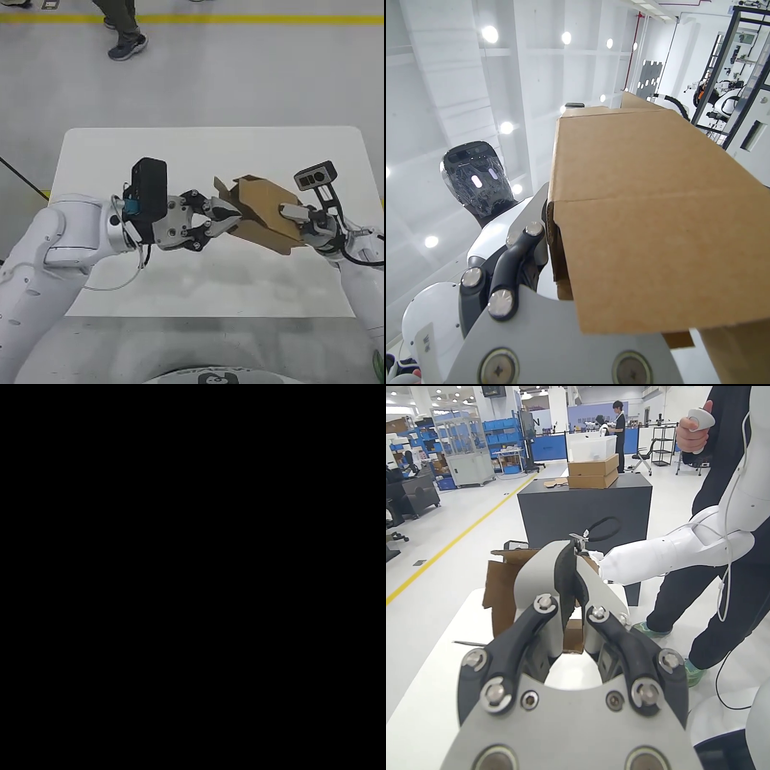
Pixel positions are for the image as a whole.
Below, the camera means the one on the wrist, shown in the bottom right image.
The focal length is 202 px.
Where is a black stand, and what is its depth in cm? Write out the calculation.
Location: (586, 515)
Endpoints: (522, 519), (649, 510)
Size in pixels = sqrt((649 - 522)^2 + (519 - 510)^2) = 127 px
Real size: about 71.1 cm
Distance = focal length * real size / size in pixels = 202 * 71.1 / 127 = 113.1 cm
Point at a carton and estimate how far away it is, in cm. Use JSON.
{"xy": [501, 588], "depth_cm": 17.3}
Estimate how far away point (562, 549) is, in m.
0.11
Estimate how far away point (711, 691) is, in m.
1.01
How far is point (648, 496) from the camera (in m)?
1.04
